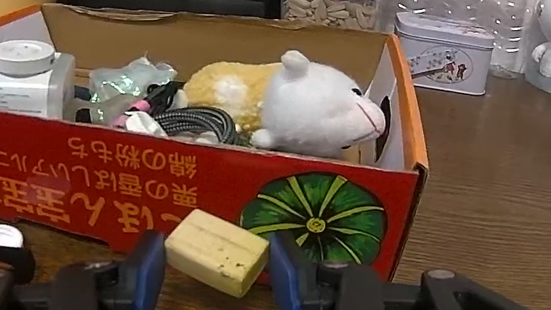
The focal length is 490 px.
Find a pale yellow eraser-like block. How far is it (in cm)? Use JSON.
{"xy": [210, 250], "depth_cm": 14.6}
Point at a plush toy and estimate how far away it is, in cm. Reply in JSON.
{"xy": [298, 105], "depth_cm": 22.9}
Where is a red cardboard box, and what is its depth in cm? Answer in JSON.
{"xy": [109, 185], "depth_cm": 21.1}
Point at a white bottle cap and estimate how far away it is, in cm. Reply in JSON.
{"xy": [18, 58], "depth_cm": 26.3}
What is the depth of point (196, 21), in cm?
40.6
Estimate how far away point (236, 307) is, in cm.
20.2
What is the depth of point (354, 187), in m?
0.177
